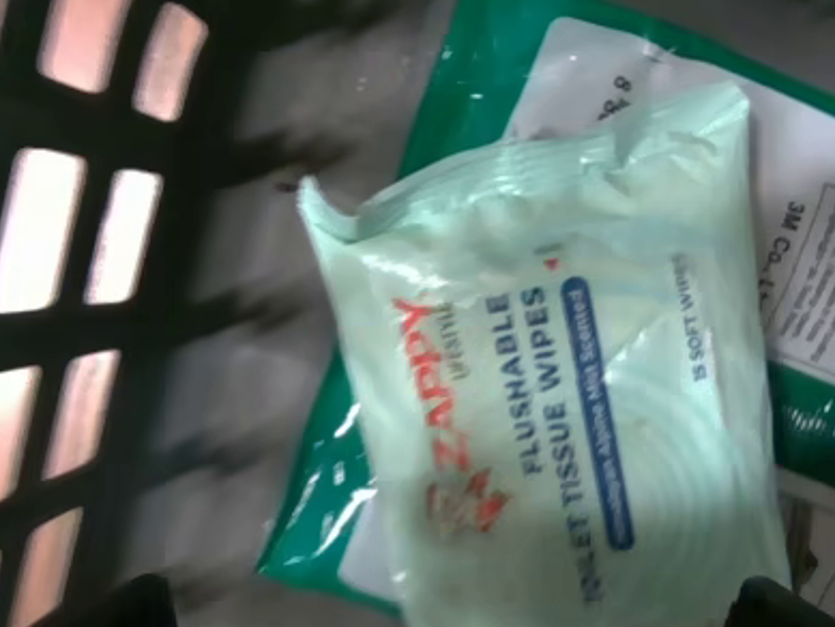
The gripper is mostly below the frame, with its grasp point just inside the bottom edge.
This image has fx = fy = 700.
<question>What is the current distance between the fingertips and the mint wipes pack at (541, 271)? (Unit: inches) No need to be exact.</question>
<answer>2</answer>
